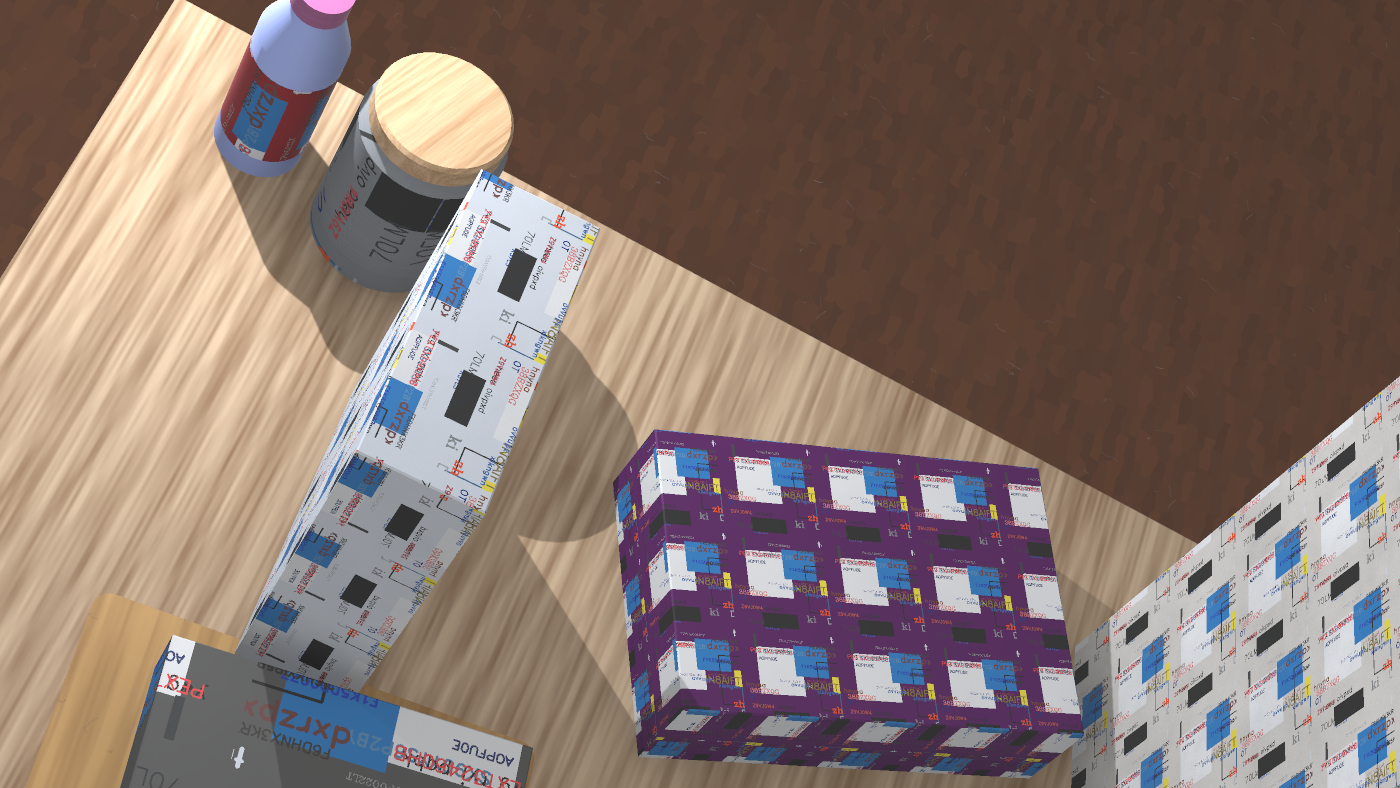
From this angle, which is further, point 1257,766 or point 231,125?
point 231,125

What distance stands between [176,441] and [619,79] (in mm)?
1269

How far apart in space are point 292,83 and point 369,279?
0.367 ft

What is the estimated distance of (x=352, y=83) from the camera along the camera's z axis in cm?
246.7

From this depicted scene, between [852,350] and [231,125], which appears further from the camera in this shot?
[852,350]

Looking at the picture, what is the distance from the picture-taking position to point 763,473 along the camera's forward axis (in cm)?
141.7

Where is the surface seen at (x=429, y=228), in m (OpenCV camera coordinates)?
(-0.135, -0.083, 1.400)

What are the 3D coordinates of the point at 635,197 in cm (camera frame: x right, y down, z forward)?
(-5.8, -17.7, 252.6)

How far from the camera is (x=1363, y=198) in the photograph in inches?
113.66

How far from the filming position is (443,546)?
1.20 meters

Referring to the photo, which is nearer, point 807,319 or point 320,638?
point 320,638

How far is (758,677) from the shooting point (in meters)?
1.36

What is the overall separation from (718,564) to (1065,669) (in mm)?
193

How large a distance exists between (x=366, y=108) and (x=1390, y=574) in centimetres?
54.0

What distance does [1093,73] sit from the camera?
2.83m

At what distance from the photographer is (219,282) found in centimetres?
142.2

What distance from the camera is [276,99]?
140.5cm
